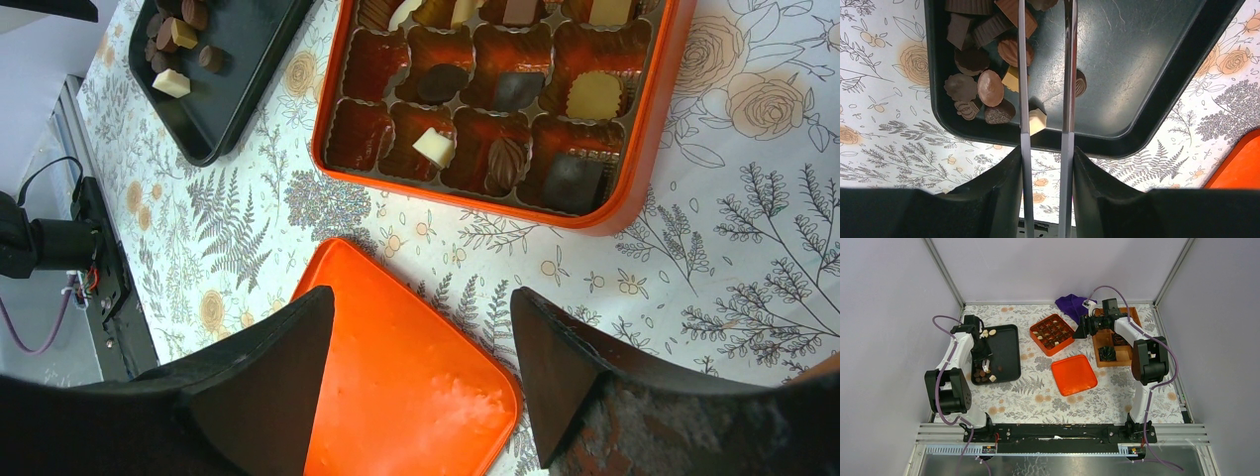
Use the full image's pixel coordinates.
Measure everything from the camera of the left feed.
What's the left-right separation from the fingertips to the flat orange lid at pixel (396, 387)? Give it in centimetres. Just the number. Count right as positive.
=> -1.8
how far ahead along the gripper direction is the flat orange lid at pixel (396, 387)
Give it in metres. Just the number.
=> 0.028
